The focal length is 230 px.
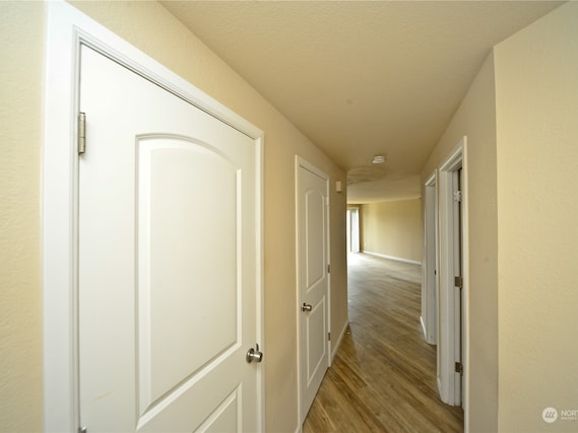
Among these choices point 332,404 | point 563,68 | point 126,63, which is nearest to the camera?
point 126,63

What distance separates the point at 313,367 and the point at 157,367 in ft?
5.76

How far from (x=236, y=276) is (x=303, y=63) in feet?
3.38

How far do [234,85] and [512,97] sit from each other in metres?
1.17

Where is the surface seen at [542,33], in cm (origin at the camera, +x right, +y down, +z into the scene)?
(94, -68, 83)

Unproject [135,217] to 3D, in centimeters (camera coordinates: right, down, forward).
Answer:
(-43, 0, 65)

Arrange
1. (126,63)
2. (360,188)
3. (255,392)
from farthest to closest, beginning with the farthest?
(360,188)
(255,392)
(126,63)

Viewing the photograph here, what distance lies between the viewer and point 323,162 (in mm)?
2471

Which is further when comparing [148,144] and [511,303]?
[511,303]

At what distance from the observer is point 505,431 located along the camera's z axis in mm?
905

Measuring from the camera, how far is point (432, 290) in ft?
9.84

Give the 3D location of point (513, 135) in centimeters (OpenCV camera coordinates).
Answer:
(88, -32, 88)

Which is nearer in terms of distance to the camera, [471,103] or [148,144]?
[148,144]

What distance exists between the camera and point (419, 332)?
323 cm

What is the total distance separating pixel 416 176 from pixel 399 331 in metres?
2.63

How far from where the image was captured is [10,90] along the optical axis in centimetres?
45

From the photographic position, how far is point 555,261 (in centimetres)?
81

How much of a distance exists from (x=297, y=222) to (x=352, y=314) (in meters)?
2.96

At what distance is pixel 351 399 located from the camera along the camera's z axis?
2053 millimetres

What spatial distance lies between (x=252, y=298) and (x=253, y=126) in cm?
88

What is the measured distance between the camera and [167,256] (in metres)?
0.73

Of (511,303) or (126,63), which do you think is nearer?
(126,63)

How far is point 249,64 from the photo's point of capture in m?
1.06
